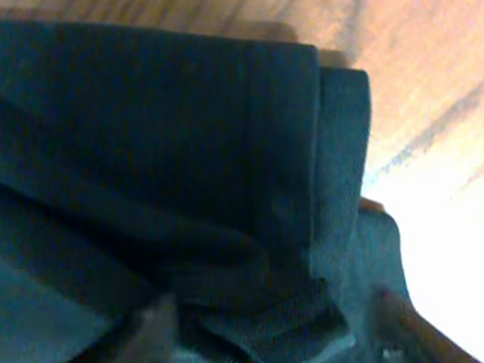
Input: what's the in-plane offset to the dark navy garment located at (138, 156) from the tool tip's line
Output: left: 0.039 m, up: 0.032 m
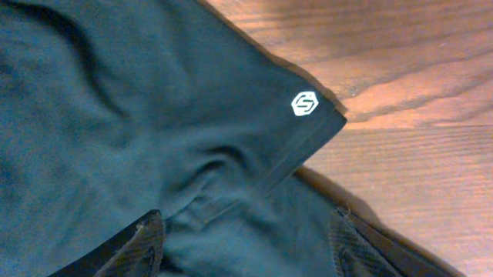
Input: what's the in-plane offset to the black T-shirt located at (151, 111) from the tool tip's line
Output: left: 0.075 m, up: 0.007 m
